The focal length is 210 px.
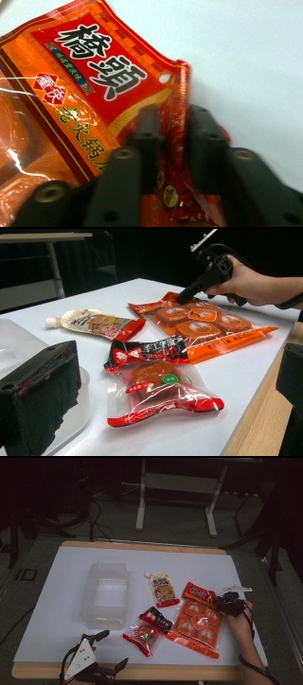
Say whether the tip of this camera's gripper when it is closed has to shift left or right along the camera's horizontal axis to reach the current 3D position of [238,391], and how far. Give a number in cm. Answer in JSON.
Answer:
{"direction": "right", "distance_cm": 8.9}

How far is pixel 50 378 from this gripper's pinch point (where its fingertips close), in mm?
64

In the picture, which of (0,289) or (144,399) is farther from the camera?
(0,289)

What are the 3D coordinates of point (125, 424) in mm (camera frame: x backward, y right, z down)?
(-184, -23, 73)

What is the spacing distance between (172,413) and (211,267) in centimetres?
31.6

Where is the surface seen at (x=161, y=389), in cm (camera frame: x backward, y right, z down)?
(-21.2, 1.0, 4.8)

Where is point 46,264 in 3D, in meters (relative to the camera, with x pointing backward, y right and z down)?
(-1.871, -0.945, -0.701)

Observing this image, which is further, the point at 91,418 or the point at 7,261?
the point at 7,261

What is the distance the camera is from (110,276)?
1803mm

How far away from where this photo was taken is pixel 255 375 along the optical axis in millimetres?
262

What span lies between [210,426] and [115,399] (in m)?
0.103

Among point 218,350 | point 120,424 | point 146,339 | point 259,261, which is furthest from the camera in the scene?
point 259,261

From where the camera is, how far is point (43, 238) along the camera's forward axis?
117.1 centimetres

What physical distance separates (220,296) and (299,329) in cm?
20.8

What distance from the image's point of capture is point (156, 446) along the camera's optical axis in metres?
0.181

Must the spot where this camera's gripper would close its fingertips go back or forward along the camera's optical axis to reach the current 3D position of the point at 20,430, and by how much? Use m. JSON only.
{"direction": "back", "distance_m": 0.054}

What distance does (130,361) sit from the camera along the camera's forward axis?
268 millimetres

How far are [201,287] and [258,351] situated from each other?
0.611 ft

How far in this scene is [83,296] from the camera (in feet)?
1.839

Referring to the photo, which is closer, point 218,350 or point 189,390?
point 189,390

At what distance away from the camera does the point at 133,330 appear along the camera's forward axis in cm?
35.1

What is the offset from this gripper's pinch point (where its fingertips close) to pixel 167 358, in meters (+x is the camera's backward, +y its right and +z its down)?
(-0.169, 0.008, 0.015)

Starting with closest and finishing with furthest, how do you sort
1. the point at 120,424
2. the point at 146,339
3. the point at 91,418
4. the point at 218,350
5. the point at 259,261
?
1. the point at 120,424
2. the point at 91,418
3. the point at 218,350
4. the point at 146,339
5. the point at 259,261

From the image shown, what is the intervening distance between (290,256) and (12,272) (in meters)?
1.958

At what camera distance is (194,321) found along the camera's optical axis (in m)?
0.357

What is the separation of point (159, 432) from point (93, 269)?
2578 mm

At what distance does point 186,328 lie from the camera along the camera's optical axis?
1.112ft
